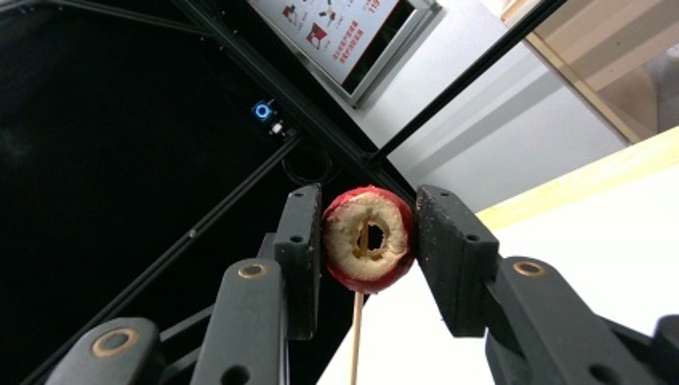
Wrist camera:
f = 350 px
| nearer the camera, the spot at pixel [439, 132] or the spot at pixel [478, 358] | spot at pixel [478, 358] |
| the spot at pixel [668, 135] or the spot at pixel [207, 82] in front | spot at pixel [668, 135] |
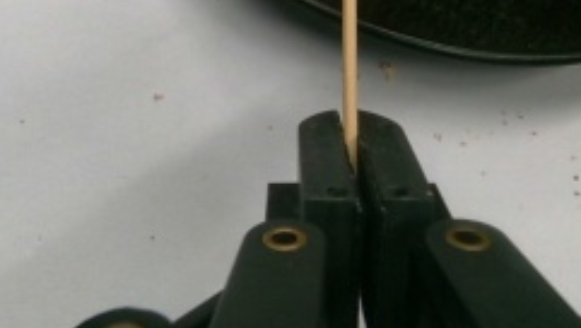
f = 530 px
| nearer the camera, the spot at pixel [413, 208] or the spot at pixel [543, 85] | spot at pixel [413, 208] |
